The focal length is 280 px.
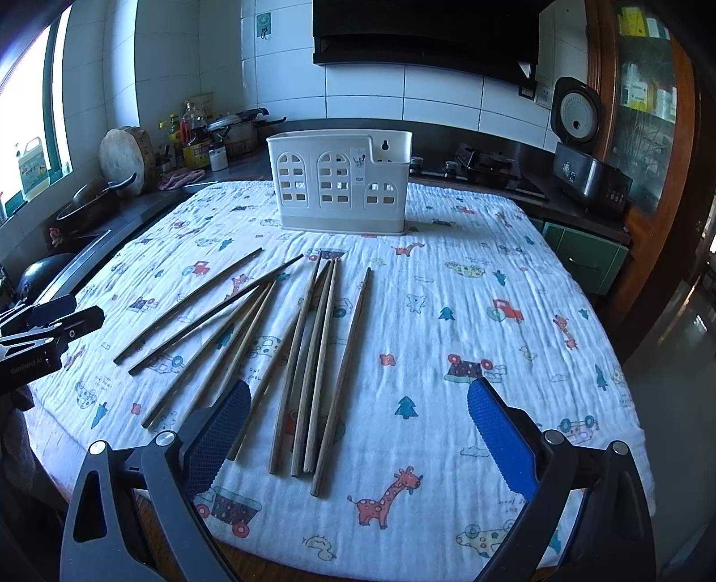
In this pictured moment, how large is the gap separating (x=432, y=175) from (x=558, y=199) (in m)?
0.451

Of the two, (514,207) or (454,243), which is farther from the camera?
(514,207)

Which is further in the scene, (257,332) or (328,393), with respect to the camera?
(257,332)

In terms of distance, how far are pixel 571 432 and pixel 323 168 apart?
39.6 centimetres

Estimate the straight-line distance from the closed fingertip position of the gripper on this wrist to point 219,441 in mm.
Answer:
71

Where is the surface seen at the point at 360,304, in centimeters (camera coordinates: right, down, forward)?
(0.3, 0.0, 26.6)

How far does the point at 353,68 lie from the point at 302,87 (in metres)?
0.236

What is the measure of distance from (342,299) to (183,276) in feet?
0.726

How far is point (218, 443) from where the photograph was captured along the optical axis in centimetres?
7.7

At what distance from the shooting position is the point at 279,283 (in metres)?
0.297

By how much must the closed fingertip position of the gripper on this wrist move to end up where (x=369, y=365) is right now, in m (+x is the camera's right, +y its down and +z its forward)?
(0.009, 0.012, 0.089)

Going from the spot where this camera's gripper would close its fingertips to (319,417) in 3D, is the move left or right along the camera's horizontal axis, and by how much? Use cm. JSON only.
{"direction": "left", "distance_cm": 2.7}

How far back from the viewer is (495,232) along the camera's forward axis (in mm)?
410

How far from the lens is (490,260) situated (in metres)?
0.336

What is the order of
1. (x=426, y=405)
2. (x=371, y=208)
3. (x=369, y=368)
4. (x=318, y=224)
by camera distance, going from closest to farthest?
(x=426, y=405), (x=369, y=368), (x=371, y=208), (x=318, y=224)

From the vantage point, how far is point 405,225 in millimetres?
408

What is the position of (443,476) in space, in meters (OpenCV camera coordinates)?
(0.057, 0.112, 0.149)

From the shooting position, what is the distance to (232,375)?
0.664 ft

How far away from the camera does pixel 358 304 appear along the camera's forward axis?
0.871ft

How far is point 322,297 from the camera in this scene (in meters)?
0.272

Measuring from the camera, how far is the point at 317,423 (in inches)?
6.94

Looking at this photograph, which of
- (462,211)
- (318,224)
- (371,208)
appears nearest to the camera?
(371,208)

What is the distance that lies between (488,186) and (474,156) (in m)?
0.193

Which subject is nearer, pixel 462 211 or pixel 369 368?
pixel 369 368

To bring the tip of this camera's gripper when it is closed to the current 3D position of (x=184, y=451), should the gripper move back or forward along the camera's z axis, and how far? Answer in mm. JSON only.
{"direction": "back", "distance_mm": 69}

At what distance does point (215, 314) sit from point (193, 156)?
898 mm

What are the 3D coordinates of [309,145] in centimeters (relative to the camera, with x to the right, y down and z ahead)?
(-6.1, -20.4, 30.6)
